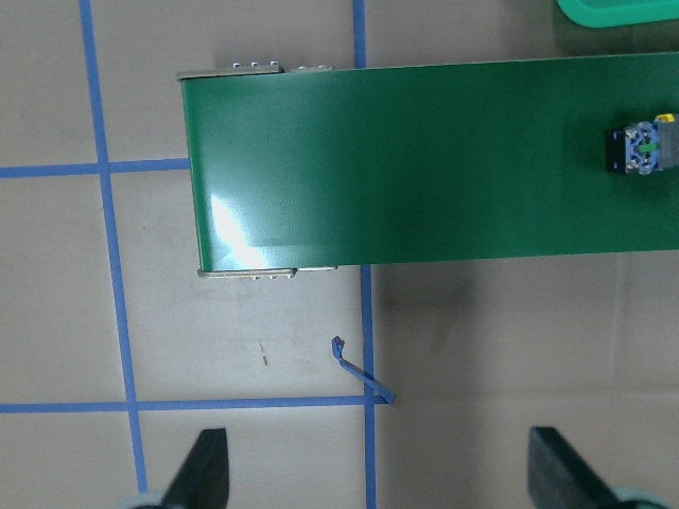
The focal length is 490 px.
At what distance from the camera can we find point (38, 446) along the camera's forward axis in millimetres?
508

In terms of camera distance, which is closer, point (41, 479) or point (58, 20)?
point (58, 20)

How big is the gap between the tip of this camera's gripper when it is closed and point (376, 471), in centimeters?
38.2

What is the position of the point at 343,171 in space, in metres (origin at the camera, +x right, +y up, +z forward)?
(-0.001, 0.064, 0.380)

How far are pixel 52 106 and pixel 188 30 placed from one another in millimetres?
143

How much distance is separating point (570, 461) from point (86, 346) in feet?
1.579

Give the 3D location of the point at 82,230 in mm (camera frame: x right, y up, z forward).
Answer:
(-248, 22, 465)

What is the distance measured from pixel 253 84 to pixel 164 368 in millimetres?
291

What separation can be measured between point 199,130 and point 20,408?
358 mm

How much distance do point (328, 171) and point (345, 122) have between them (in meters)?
0.039

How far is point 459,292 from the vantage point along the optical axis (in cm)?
46.8

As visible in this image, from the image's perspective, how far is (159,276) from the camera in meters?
0.472

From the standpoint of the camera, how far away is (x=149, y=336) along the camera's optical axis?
0.483m

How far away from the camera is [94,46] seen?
1.427 ft

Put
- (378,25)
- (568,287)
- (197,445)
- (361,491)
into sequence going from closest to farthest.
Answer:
(197,445)
(378,25)
(568,287)
(361,491)

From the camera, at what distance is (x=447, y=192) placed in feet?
1.250

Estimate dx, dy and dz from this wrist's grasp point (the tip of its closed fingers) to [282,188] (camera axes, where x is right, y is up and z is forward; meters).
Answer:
(-0.060, 0.110, 0.223)

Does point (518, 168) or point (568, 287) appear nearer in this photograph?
point (518, 168)

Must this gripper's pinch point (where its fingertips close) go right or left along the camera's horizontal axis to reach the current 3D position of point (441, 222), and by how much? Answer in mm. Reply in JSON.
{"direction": "right", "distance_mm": 65}

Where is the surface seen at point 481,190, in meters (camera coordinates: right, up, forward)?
(0.106, 0.049, 0.380)

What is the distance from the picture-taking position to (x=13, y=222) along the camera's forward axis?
465mm

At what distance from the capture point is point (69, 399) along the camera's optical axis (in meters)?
0.497

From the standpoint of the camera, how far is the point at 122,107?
44.4 cm

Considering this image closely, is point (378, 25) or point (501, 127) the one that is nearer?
point (501, 127)

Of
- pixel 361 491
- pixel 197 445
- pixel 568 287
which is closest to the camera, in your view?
pixel 197 445

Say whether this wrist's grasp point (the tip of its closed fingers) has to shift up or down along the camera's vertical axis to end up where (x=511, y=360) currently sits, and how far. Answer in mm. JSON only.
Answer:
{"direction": "down", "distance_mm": 45}

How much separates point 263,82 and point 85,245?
0.243 m
